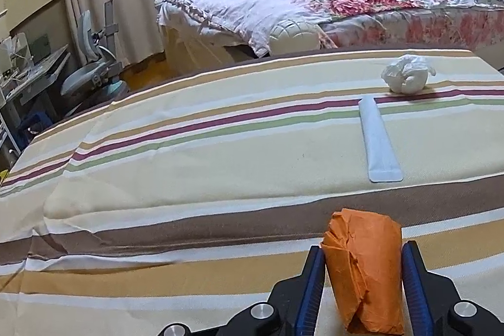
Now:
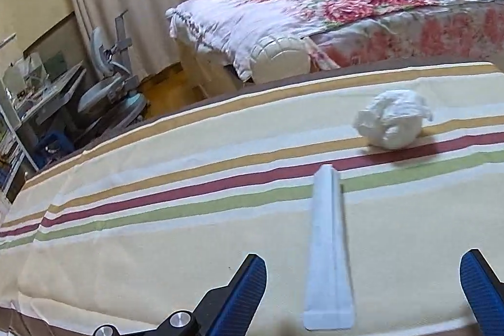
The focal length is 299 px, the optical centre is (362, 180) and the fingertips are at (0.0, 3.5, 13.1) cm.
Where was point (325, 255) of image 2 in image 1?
[378, 141]
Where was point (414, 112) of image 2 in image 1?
[425, 68]
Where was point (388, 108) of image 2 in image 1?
[407, 64]
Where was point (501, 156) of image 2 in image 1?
[481, 101]
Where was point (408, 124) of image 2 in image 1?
[421, 76]
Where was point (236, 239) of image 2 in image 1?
[304, 140]
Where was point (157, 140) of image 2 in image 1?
[203, 87]
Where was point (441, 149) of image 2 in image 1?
[440, 95]
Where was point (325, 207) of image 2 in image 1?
[373, 116]
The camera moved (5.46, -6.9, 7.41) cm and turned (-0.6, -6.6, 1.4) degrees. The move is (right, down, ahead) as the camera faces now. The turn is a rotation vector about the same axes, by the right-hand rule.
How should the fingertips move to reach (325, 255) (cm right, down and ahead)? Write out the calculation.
In image 1: (378, 141)
Lens distortion: small
Corrected for the turn = (378, 141) rotated by (0.6, 6.6, -1.4) degrees = (412, 136)
Disparity in y = 136 - 255 = -119 px
Pixels from centre = 136 - 180 = -44 px
Depth = (focal length * move down - pixels from centre * move ahead) / disparity = (299 * (-6.9) - (-44) * 7.41) / (-119) = (-2063.1 - (-326.04)) / (-119) = -1737.06 / (-119) = 14.6 cm
Right of the camera = (x - centre x) * depth / focal length = (325 - 362) * 14.6 / 299 = -1.8 cm
Down from the camera = (y - centre y) * depth / focal length = (255 - 180) * 14.6 / 299 = 3.7 cm
Offset = (right, down, depth) - fingertips = (-1.8, 3.7, 14.6) - (0.0, 3.5, 13.1) = (-1.8, 0.2, 1.5) cm
If I closed now, would that point be between the fingertips? maybe
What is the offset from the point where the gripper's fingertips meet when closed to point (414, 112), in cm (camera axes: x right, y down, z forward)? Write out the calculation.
In image 1: (425, 68)
Lens distortion: too large to triangulate
Estimated depth ~ 18.0 cm
Right of the camera = (x - centre x) * depth / focal length = (414 - 362) * 18.0 / 299 = 3.1 cm
Down from the camera = (y - centre y) * depth / focal length = (112 - 180) * 18.0 / 299 = -4.1 cm
Offset = (right, down, depth) - fingertips = (3.1, -4.1, 18.0) - (0.0, 3.5, 13.1) = (3.1, -7.6, 4.9) cm
If I closed now, would that point be between the fingertips? no
